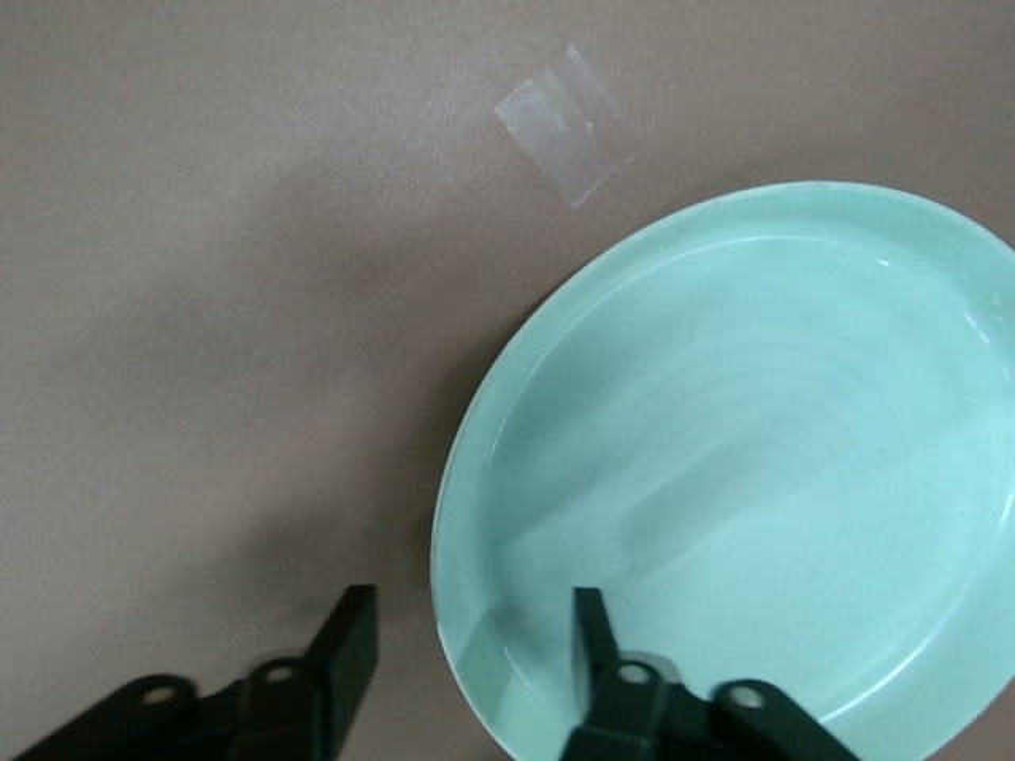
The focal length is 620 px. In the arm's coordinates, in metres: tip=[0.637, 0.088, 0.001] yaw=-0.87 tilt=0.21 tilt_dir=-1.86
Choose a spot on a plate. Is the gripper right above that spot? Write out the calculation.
Plate: at (746, 432)
Spot straight below the gripper: (473, 619)
Gap right in the image ≈ 0.078 m
Gap up in the image ≈ 0.046 m
Image right, in the arm's axes = (cos(yaw), sin(yaw)) = (cos(-0.87), sin(-0.87)) = (0.645, -0.764)
Image up, in the arm's axes = (-sin(yaw), cos(yaw)) = (0.764, 0.645)
Move = gap right · image right + gap up · image up = 0.078 · (0.645, -0.764) + 0.046 · (0.764, 0.645) = (0.085, -0.030) m
New position = tip + move = (0.637, 0.088) + (0.085, -0.030) = (0.722, 0.058) m
Distance to move = √(0.085² + (-0.030)²) = 0.090 m
Lined up (within 0.02 m)? 0.090 ≥ 0.02, so no
